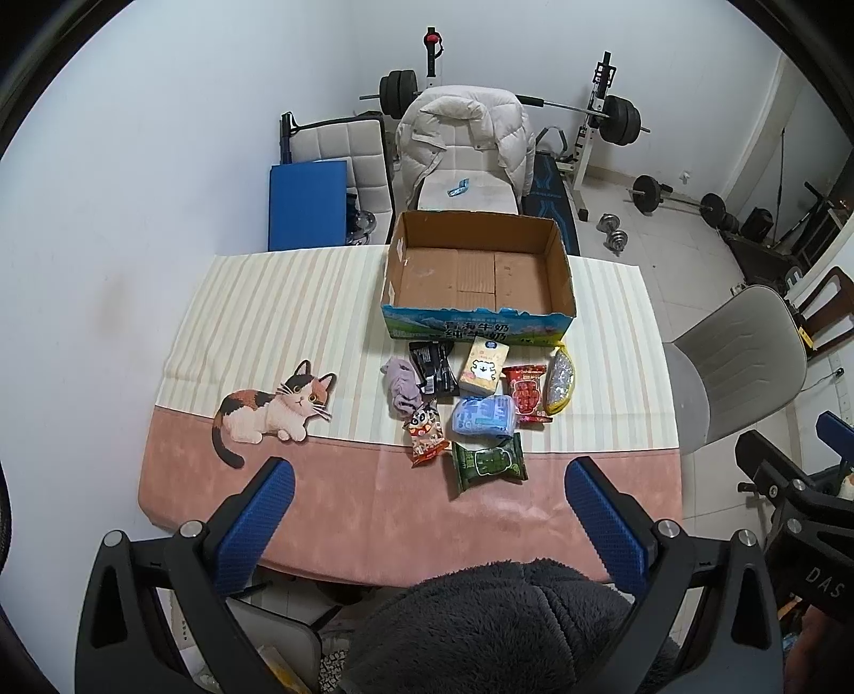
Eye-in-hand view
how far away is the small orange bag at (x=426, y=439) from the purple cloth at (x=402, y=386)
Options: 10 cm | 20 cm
10 cm
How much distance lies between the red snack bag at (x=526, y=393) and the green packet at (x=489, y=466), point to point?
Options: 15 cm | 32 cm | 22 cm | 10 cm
15 cm
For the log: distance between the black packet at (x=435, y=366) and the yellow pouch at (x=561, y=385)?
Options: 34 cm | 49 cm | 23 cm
23 cm
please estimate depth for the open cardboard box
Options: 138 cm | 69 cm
69 cm
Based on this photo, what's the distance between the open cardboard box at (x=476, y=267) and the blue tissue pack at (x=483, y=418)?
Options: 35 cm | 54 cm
35 cm
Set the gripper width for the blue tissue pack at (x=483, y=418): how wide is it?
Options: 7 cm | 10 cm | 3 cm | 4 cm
7 cm
